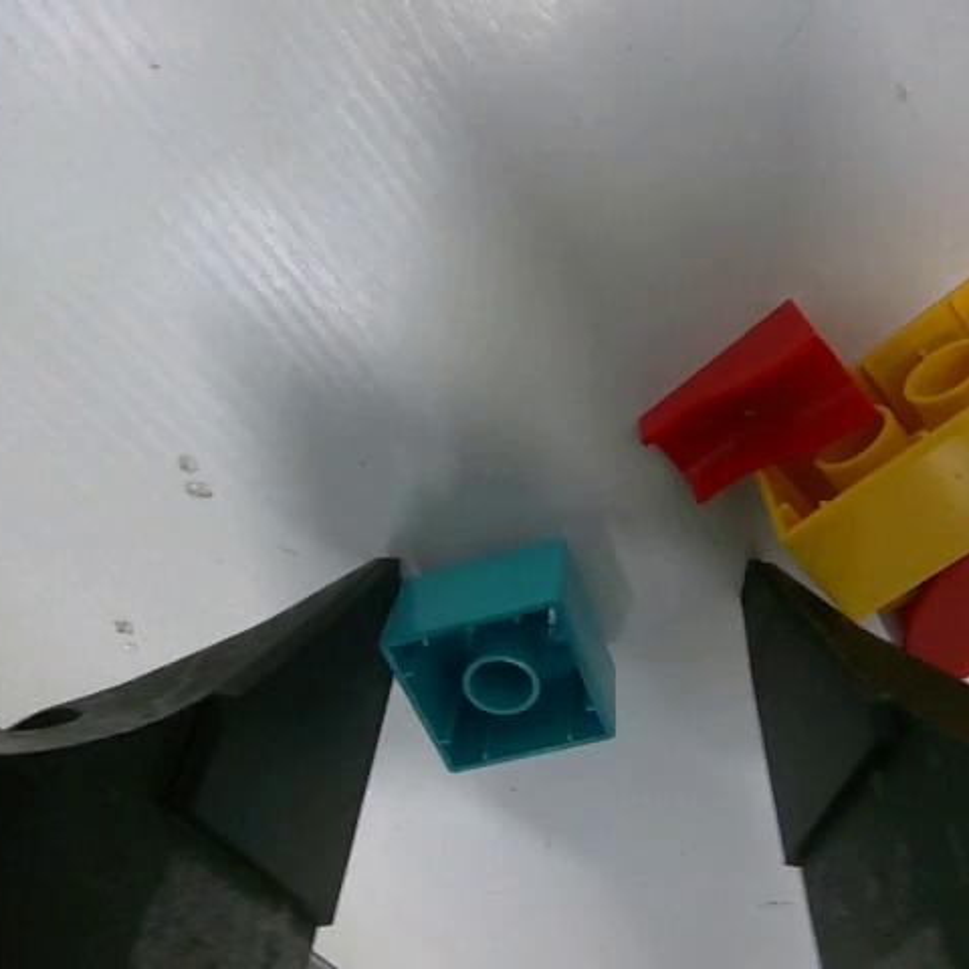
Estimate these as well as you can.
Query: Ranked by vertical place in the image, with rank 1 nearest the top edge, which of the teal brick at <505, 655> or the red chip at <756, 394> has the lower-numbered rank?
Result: The red chip.
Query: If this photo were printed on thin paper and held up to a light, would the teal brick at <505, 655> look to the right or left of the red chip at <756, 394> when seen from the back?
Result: Right.
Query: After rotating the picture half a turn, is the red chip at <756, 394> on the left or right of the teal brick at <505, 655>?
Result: Left.
